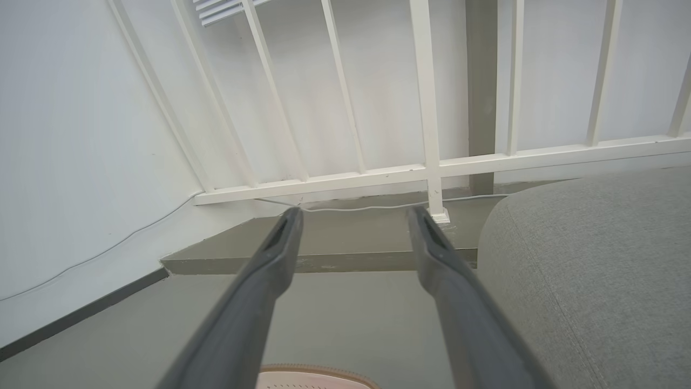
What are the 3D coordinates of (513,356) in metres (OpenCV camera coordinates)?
(0.035, 0.034, 0.054)

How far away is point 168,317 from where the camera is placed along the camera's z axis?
82.7 cm

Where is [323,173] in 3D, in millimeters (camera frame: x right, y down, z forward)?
(-91, -86, 1113)

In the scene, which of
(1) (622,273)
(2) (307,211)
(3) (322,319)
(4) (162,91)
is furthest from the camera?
(2) (307,211)

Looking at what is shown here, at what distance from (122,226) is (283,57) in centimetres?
81.5

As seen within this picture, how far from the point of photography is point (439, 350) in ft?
1.802

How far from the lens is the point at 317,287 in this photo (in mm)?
793

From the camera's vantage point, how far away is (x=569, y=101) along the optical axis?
2.552 feet

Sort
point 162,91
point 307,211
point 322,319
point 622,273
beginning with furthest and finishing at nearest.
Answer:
1. point 307,211
2. point 162,91
3. point 322,319
4. point 622,273

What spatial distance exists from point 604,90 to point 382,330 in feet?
2.455

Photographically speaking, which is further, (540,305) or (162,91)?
(162,91)

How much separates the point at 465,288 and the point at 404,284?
2.318 ft

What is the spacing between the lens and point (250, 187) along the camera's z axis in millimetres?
925

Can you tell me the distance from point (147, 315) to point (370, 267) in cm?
75.8

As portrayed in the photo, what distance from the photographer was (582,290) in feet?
0.840

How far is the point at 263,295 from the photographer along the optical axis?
74 mm

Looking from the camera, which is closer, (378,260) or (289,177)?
(378,260)

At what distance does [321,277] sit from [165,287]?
622 mm

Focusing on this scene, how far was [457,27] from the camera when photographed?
2.599ft

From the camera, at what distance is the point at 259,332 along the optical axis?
0.070 metres

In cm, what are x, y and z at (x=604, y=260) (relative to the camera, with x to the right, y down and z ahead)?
(27.2, 7.0, 26.7)

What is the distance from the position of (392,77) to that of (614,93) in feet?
2.170
